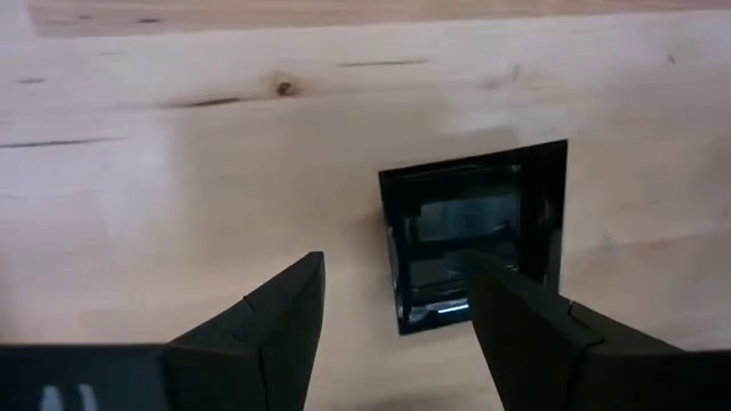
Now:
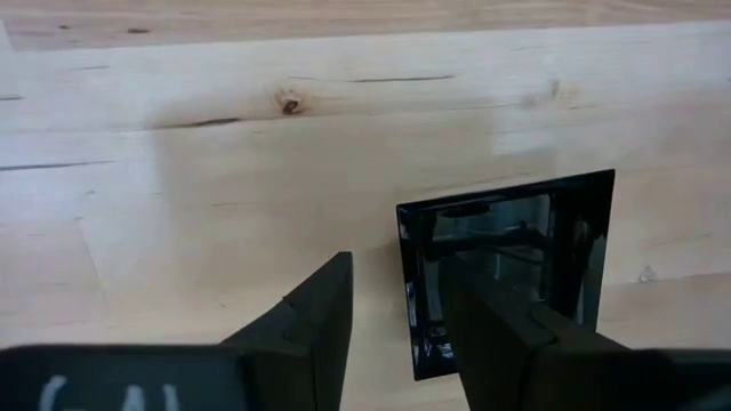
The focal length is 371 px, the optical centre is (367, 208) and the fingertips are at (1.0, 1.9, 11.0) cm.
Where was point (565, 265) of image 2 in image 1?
[532, 234]
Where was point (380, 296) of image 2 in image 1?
[367, 259]
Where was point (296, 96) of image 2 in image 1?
[289, 79]
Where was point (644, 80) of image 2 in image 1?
[593, 64]
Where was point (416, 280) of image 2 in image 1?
[400, 246]
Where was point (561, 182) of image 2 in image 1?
[523, 151]
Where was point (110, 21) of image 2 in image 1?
[125, 11]
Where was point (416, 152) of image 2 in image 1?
[394, 128]
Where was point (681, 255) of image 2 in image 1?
[633, 222]
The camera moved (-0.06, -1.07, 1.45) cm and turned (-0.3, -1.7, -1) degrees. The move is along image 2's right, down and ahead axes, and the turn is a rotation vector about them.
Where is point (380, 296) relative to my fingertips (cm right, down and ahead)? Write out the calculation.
In image 1: (367, 259)
Lens distortion: small
Without the rotation = (367, 259) rotated by (0.3, 1.7, 1) degrees = (377, 257)
Disparity in y = 257 - 296 = -39 px
Pixels from centre = 257 - 208 = 49 px
Depth = (focal length * move down - pixels from centre * move ahead) / disparity = (371 * (-1.07) - 49 * 1.45) / (-39) = (-396.97 - 71.05) / (-39) = -468.02 / (-39) = 12.0 cm
Right of the camera = (x - centre x) * depth / focal length = (380 - 367) * 12.0 / 371 = 0.4 cm
Down from the camera = (y - centre y) * depth / focal length = (296 - 208) * 12.0 / 371 = 2.8 cm
From the fingertips = (right, down, depth) - fingertips = (0.4, 2.8, 12.0) - (1.0, 1.9, 11.0) = (-0.6, 0.9, 1.0) cm
Is that point where the fingertips would close? maybe
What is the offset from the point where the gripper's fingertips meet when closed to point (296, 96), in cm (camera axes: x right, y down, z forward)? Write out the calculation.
In image 1: (289, 79)
Lens distortion: small
Without the rotation = (289, 79) rotated by (0.3, 1.7, 1) degrees = (303, 76)
Disparity in y = 76 - 96 = -20 px
Pixels from centre = 76 - 208 = -132 px
Depth = (focal length * move down - pixels from centre * move ahead) / disparity = (371 * (-1.07) - (-132) * 1.45) / (-20) = (-396.97 - (-191.4)) / (-20) = -205.57 / (-20) = 10.3 cm
Right of the camera = (x - centre x) * depth / focal length = (296 - 367) * 10.3 / 371 = -2.0 cm
Down from the camera = (y - centre y) * depth / focal length = (96 - 208) * 10.3 / 371 = -3.1 cm
From the fingertips = (right, down, depth) - fingertips = (-2.0, -3.1, 10.3) - (1.0, 1.9, 11.0) = (-3.0, -5.0, -0.7) cm
Is that point where the fingertips would close? no
